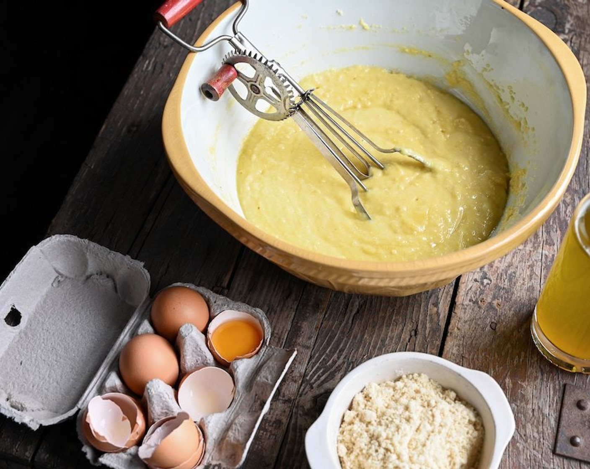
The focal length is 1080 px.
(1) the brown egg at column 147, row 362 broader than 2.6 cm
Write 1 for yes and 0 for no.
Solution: 1
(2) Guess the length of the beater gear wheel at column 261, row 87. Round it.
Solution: 6 cm.
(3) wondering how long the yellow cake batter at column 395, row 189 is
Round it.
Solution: 21 cm.
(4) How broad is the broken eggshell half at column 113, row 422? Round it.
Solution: 4 cm.
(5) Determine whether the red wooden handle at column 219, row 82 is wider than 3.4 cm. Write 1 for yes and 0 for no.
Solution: 0
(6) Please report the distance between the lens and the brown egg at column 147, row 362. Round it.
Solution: 75 cm.
